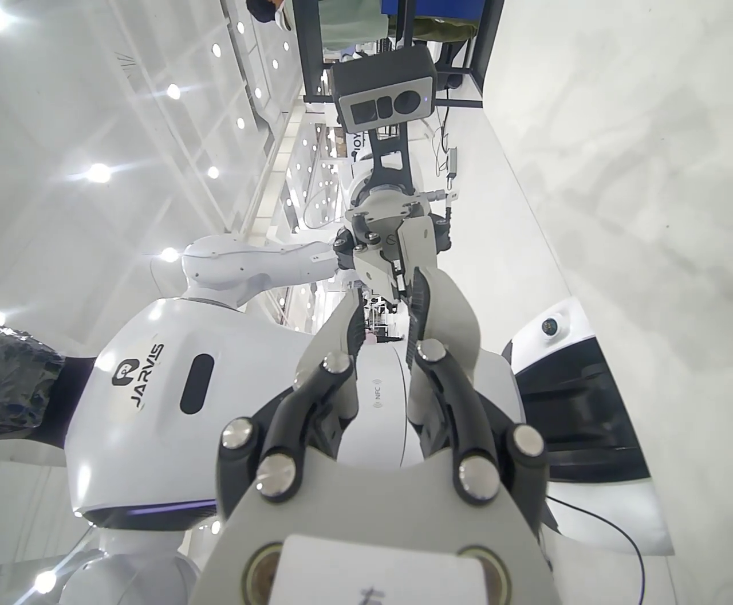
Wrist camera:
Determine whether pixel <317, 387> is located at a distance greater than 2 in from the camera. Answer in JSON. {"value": true}
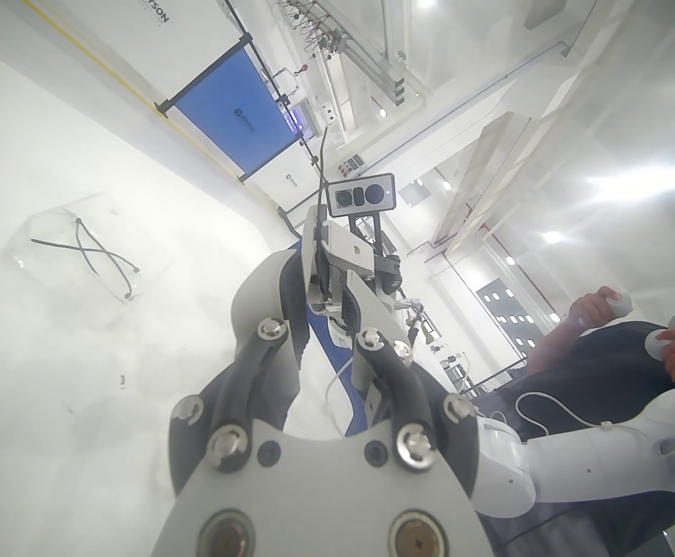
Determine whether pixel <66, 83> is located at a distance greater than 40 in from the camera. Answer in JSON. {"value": true}
